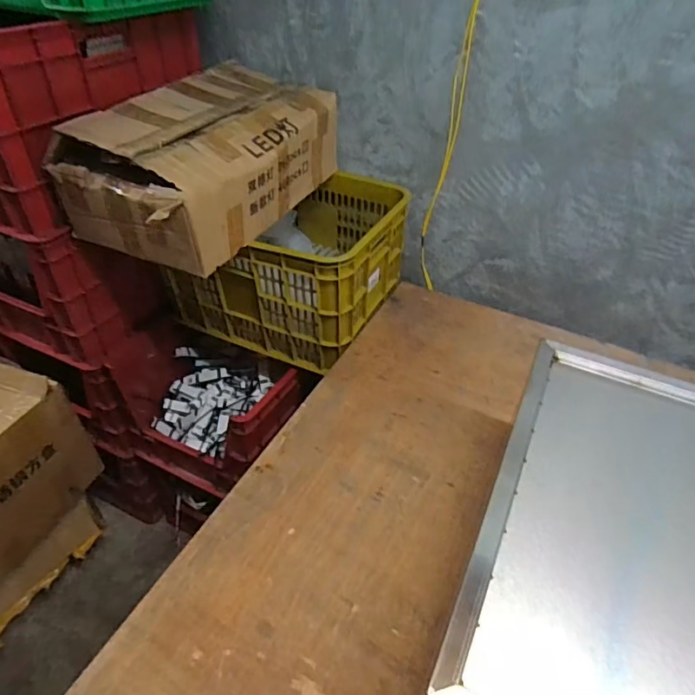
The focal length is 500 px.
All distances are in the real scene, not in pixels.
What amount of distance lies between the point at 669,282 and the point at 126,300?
124.1cm

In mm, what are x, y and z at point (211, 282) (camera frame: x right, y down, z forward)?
(-311, -147, 1149)

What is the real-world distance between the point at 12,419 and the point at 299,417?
0.657 meters

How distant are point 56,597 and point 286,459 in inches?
43.65

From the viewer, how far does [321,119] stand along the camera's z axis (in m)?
1.113

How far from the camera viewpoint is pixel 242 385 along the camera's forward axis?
137.9cm

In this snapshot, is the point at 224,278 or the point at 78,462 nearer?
the point at 224,278

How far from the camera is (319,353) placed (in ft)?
3.720

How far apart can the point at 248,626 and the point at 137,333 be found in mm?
840

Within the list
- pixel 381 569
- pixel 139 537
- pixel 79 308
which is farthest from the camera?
pixel 139 537

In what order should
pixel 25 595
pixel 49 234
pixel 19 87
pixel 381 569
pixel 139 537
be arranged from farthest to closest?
1. pixel 139 537
2. pixel 25 595
3. pixel 49 234
4. pixel 19 87
5. pixel 381 569

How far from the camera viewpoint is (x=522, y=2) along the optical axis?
35.67 inches

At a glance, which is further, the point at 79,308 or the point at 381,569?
the point at 79,308

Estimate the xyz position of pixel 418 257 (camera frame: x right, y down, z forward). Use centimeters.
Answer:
(18.1, -23.0, 129.1)

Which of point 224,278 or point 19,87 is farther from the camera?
point 224,278

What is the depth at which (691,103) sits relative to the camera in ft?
2.971

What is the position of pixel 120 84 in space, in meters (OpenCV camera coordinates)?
(-0.458, -0.532, 1.019)

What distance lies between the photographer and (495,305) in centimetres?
128.9

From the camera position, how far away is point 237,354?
140.4cm

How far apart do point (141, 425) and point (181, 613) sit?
0.704 m

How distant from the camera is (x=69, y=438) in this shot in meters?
1.252

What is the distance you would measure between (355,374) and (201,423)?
50.2cm

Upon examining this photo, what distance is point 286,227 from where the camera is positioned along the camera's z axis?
53.00 inches
